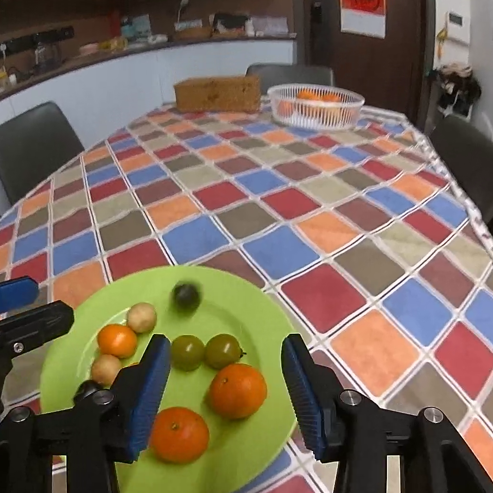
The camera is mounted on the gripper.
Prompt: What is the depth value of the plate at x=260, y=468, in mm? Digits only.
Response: 153

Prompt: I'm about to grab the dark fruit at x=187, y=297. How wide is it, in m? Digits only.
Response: 0.026

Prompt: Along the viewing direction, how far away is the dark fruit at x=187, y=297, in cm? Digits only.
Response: 25.9

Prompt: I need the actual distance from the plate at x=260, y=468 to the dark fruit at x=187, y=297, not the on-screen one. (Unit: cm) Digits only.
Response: 15.6

